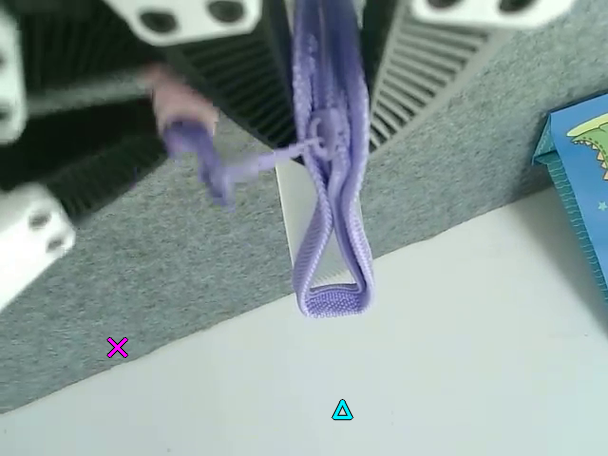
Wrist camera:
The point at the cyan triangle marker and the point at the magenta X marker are 11.5 in apart.
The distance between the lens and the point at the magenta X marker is 21.6 in.
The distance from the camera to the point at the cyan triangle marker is 19.3 in.
